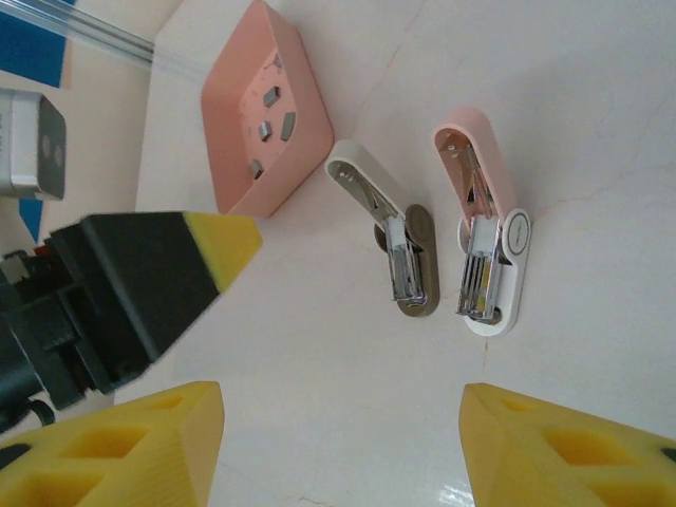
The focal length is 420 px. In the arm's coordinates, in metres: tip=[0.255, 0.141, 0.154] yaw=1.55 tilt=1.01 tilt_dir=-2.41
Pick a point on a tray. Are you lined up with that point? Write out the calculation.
Tray: at (307, 118)
Going straight down, the gripper lands at: (570, 370)
Offset right in the image: about -0.156 m
Offset up in the image: about 0.178 m
Image right, in the arm's axes = (cos(yaw), sin(yaw)) = (cos(1.55), sin(1.55)) = (0.021, 1.000)
Image up, in the arm's axes = (-sin(yaw), cos(yaw)) = (-1.000, 0.021)
Move = offset right * image right + offset up * image up = -0.156 * (0.021, 1.000) + 0.178 * (-1.000, 0.021) = (-0.181, -0.152) m
Goal = tip + move = (0.255, 0.141) + (-0.181, -0.152) = (0.074, -0.011) m
Distance to move = sqrt((-0.181)^2 + (-0.152)^2) = 0.236 m
Lined up (within 0.02 m)? 0.236 >= 0.02, so no
